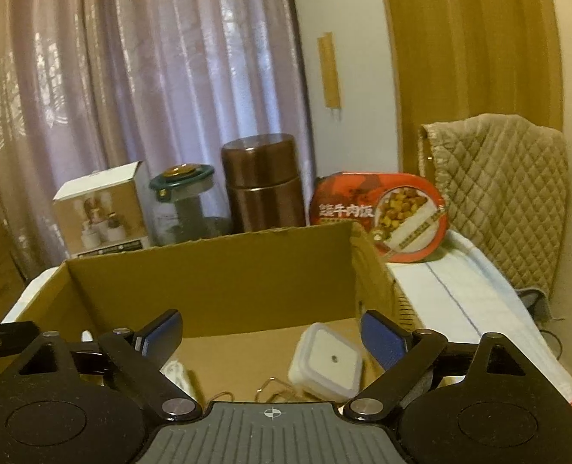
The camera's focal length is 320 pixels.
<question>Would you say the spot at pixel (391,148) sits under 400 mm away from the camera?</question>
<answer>no</answer>
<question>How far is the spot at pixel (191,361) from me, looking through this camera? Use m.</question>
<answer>0.327 m</answer>
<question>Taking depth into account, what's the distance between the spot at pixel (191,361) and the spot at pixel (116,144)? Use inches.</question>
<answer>44.7 in</answer>
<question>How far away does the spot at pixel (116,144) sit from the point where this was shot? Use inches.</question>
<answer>45.4 in</answer>
